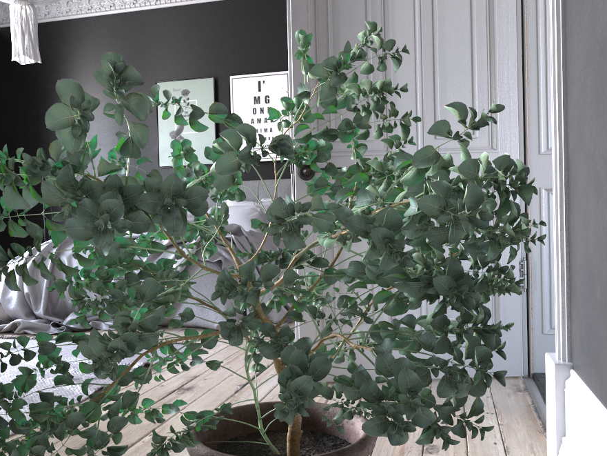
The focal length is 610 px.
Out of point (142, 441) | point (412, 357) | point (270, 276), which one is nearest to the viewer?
point (412, 357)

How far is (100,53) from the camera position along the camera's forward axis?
25.9 ft

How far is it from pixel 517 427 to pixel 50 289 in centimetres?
170

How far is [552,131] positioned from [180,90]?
6.42 metres

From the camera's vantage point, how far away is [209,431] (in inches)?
49.4

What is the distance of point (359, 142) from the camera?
287cm

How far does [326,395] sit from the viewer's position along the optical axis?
1093mm

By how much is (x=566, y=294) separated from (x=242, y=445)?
1.01 m

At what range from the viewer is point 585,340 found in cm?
152

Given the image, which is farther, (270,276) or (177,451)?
(177,451)

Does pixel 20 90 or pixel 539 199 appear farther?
pixel 20 90

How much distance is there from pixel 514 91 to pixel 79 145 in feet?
8.60

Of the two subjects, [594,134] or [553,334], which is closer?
[594,134]

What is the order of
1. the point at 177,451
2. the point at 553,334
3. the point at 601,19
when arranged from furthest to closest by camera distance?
the point at 553,334 > the point at 601,19 > the point at 177,451

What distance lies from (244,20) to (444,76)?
5093 millimetres

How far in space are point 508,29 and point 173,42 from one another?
562cm

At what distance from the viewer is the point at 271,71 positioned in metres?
7.32

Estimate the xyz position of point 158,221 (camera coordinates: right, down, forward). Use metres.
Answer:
(-0.18, -0.01, 0.76)

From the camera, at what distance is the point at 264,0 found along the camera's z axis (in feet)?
24.2

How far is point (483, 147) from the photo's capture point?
9.48 ft

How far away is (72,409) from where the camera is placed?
3.49 ft

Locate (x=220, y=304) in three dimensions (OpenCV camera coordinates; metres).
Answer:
(-0.60, 0.55, 4.41)

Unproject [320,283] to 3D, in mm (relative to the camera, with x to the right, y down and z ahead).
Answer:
(36, 122, 1348)
